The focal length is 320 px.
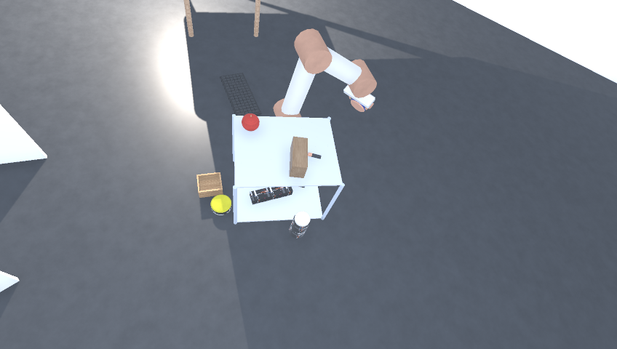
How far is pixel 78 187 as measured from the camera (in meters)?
1.293

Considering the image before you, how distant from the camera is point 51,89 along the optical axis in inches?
59.06

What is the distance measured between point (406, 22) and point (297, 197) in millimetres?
1729

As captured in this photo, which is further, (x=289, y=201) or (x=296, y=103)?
(x=289, y=201)

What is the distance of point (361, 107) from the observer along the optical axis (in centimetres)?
152.9

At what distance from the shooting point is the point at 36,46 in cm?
160.9

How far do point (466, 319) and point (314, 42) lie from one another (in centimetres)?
126.2

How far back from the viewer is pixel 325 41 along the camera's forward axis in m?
2.076

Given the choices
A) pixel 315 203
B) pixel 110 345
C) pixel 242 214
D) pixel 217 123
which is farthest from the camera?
pixel 217 123

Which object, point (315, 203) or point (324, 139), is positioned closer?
point (324, 139)

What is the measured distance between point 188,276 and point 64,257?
1.461 feet

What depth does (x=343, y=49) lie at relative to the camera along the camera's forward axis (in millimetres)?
2065

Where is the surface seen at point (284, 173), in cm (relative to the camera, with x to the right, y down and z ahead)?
(-8.7, -0.4, 113.7)

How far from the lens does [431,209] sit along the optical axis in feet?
5.161

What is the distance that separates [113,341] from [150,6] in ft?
5.948

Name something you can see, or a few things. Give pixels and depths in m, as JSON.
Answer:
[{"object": "bin", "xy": [209, 185], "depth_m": 1.407}, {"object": "block", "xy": [298, 157], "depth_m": 1.096}, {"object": "box", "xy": [269, 193], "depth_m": 1.395}, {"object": "jar", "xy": [299, 224], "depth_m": 1.237}]

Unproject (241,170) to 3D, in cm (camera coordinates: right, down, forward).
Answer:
(-23.5, -1.4, 110.9)

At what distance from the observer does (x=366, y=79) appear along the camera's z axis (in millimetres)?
1263
